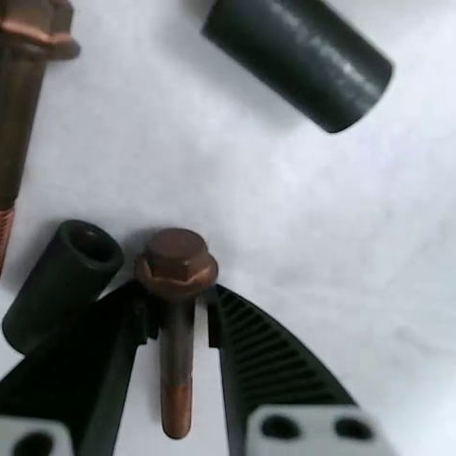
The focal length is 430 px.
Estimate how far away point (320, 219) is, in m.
0.114
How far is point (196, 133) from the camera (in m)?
0.104
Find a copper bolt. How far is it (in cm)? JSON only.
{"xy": [178, 271], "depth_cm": 10.7}
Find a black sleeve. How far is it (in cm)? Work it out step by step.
Pixel: (64, 282)
Endpoints: (31, 273), (87, 307)
Apparent span = sqrt((87 - 31)^2 + (307 - 273)^2) = 66 px
Real span: about 1.7 cm
Distance = focal length * real span / apparent span = 430 * 1.7 / 66 = 11.1 cm
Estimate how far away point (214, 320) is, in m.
0.113
